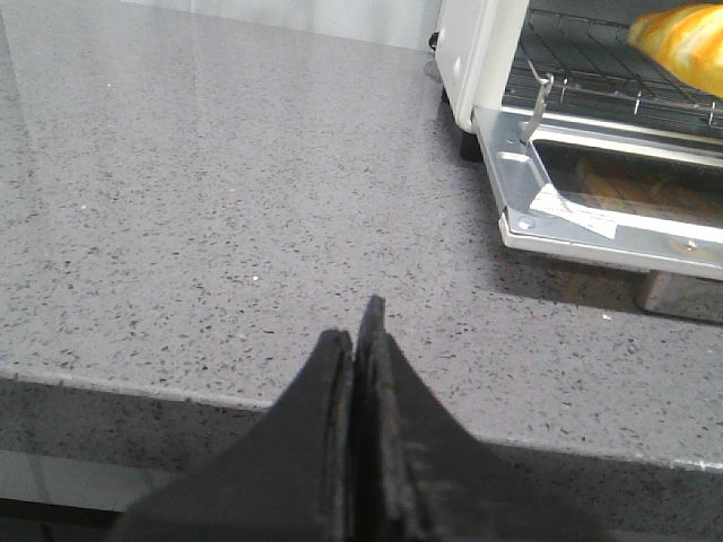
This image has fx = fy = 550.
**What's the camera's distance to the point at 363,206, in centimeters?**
about 31.5 centimeters

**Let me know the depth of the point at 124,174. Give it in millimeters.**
about 308 millimeters

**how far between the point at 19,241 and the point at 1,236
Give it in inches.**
about 0.4 inches

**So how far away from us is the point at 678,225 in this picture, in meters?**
about 0.263 meters

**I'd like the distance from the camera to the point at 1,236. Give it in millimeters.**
about 242 millimeters

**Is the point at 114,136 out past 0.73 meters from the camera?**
no

